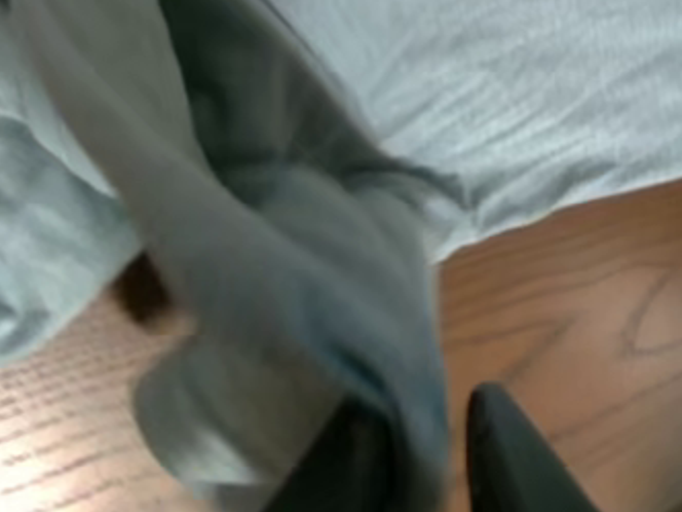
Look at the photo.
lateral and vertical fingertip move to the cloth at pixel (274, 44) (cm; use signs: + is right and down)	-5, -2
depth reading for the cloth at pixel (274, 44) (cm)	21
